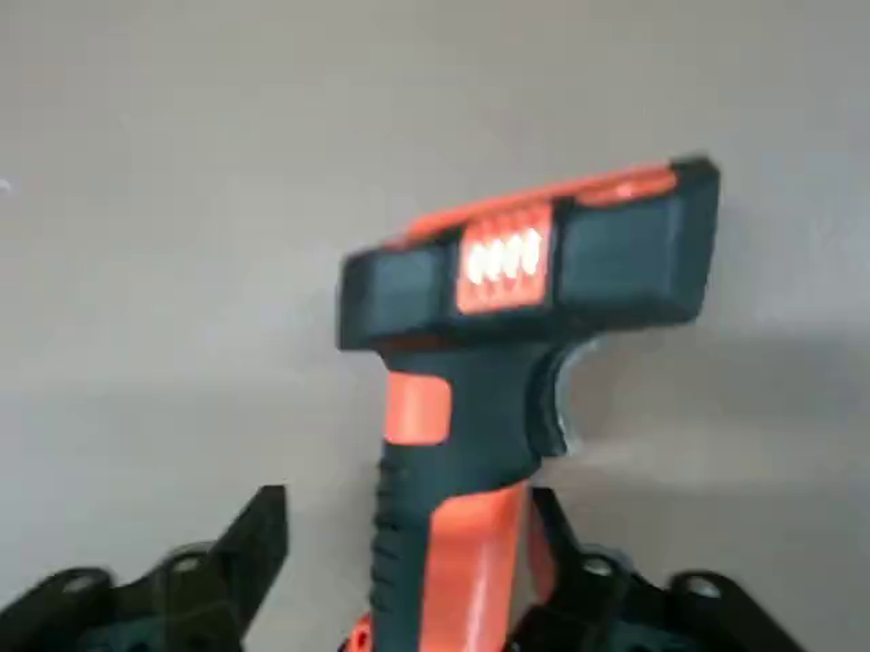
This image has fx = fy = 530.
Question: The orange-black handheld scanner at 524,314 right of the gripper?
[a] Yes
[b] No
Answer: a

